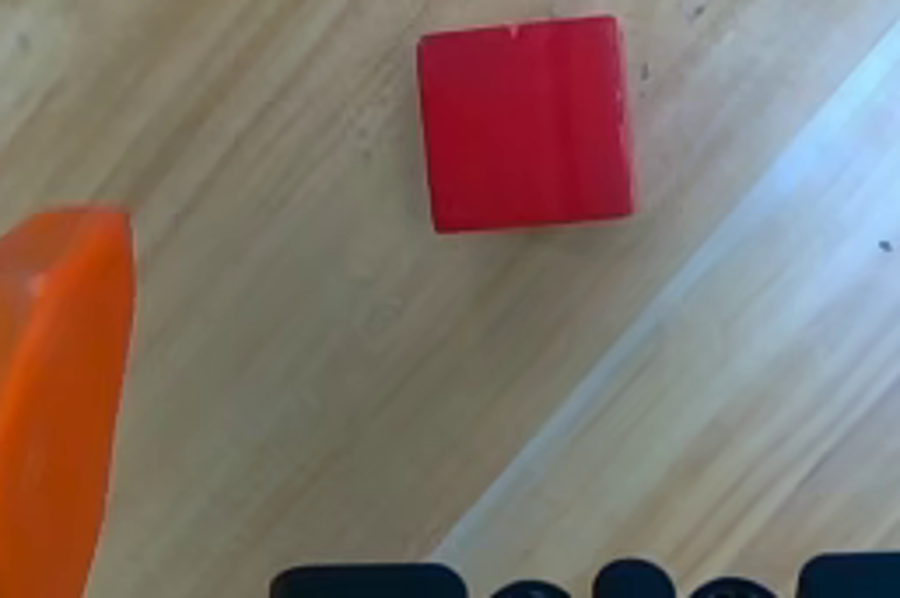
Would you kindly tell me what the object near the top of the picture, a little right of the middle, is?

It is a red block shaped like a cube.

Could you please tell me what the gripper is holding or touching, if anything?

The gripper does not appear to be holding anything.

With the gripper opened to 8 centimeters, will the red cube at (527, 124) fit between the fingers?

Yes.

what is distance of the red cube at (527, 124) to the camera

27.1 centimeters.

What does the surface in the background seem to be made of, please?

It seems to be made of light-coloured wood with a visible grain.

